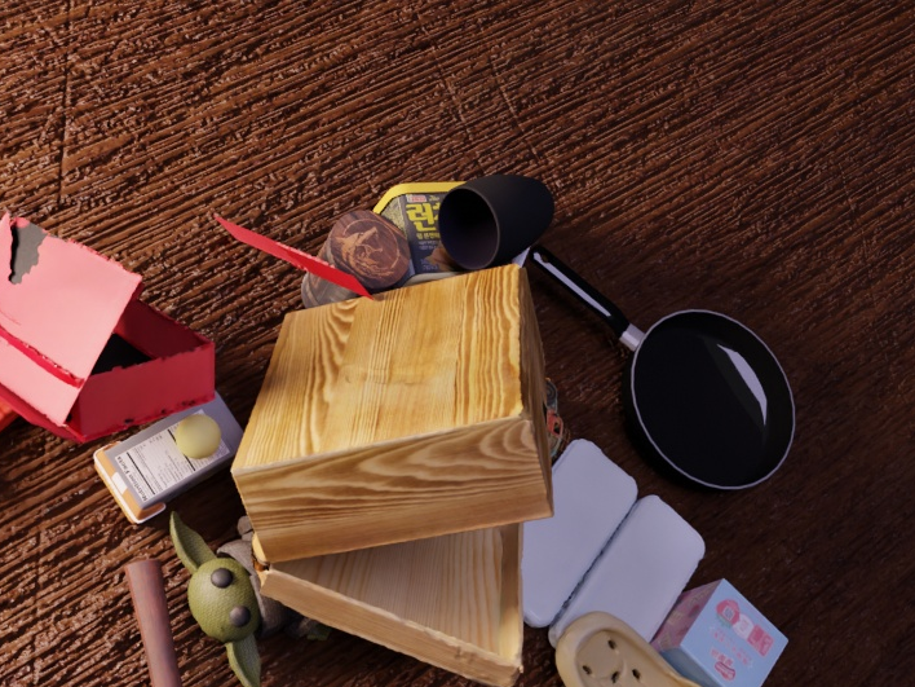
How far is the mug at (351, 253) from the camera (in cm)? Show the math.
Opposite edges: (303, 276), (410, 275)
Physical size ≈ 10.5 cm
Size in pixels = √((410 − 303)² + (276 − 275)²) = 107 px
Focal length ≈ 1190 px
Distance = focal length × physical size ÷ size in pixels = 1190 × 10.5 ÷ 107 = 116.8 cm
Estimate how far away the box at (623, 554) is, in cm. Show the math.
Opposite edges: (572, 441), (572, 621)
Physical size ≈ 18.3 cm
Size in pixels = 621 − 441 = 180 px
Distance = focal length × physical size ÷ size in pixels = 1190 × 18.3 ÷ 180 = 121.0 cm
